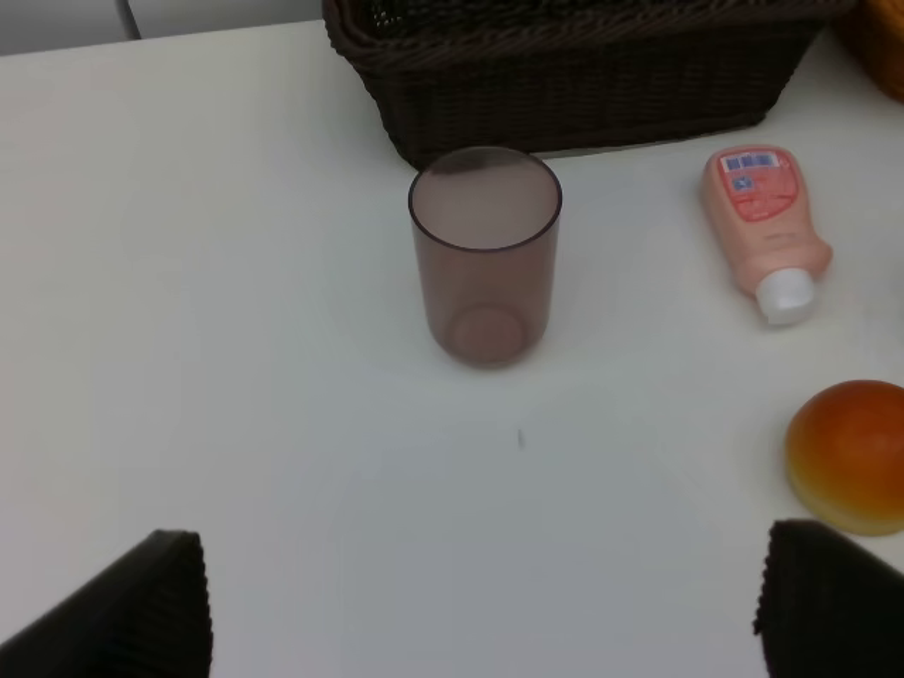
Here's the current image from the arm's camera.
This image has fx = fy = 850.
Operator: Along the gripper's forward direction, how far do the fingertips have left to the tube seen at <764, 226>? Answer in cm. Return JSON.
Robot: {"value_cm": 32.9}
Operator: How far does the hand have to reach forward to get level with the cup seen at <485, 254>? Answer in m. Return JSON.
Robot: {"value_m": 0.241}
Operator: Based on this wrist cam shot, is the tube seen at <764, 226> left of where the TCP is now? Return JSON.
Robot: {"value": false}
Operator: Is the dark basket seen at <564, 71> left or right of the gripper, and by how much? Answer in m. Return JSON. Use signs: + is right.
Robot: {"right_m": 0.056}
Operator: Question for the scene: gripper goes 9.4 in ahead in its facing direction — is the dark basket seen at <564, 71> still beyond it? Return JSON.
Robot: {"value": true}
